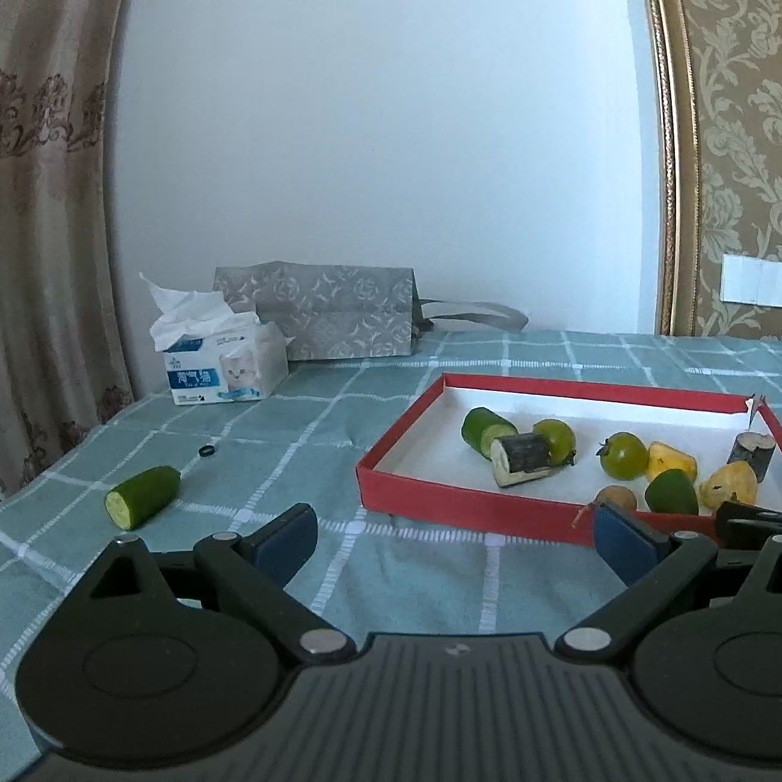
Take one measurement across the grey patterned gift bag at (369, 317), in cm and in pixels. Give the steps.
True span: about 11.7 cm
Edges: (367, 357), (372, 266)
Span in pixels = sqrt((372 - 367)^2 + (357 - 266)^2) = 91 px
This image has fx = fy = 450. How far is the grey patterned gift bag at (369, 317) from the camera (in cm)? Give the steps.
Depth = focal length * true span / span in pixels = 450 * 11.7 / 91 = 57.9 cm
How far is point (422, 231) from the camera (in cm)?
81.0
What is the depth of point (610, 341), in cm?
64.8
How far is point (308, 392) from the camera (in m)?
0.498
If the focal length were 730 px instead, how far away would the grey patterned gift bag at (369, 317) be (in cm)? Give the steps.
Depth = focal length * true span / span in pixels = 730 * 11.7 / 91 = 93.9 cm
